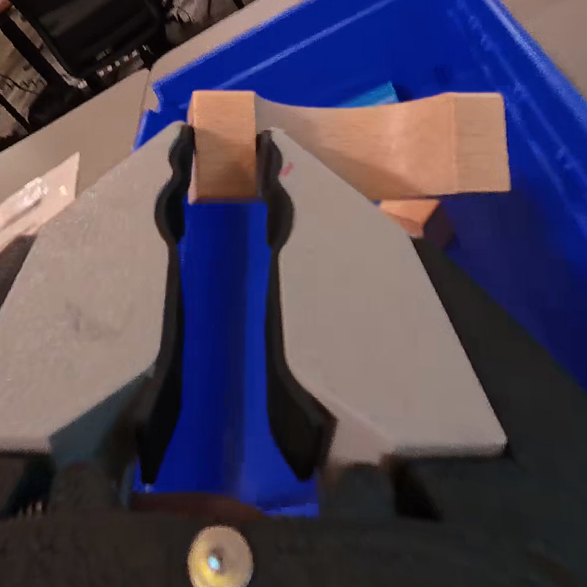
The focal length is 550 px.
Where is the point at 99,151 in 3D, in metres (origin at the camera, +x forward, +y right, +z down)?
(0.590, -0.228, -0.165)

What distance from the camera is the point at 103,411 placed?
69 millimetres

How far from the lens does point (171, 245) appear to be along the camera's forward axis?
4.04 inches

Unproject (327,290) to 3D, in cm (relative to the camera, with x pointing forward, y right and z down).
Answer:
(8.7, 0.4, -0.1)

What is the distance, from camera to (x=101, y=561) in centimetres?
5.4

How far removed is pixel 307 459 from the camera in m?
0.082

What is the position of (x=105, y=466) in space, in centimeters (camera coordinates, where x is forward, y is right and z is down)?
(7.3, -2.5, 2.1)

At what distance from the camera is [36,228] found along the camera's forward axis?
555 millimetres

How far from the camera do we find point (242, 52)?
34.8cm

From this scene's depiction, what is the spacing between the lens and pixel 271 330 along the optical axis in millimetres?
81

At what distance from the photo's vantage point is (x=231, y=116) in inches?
5.35

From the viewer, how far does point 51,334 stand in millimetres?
76
